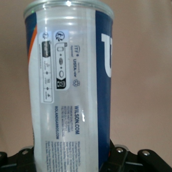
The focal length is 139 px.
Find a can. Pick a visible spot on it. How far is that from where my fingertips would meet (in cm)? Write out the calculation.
Where the fingertips would meet: pixel (76, 137), depth ≈ 16.4 cm
Can: pixel (70, 89), depth ≈ 8.4 cm
Ahead = object depth − fingertip depth = 8.4 − 16.4 = -8.0 cm
Right of the fingertips ≈ 0.2 cm
Down from the fingertips ≈ -5.8 cm
Distance = √(ahead² + right² + down²) = √((-8.0)² + 0.2² + (-5.8)²) = 9.9 cm
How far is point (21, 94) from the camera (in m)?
0.285
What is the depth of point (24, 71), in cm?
28.6
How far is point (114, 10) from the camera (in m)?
0.307
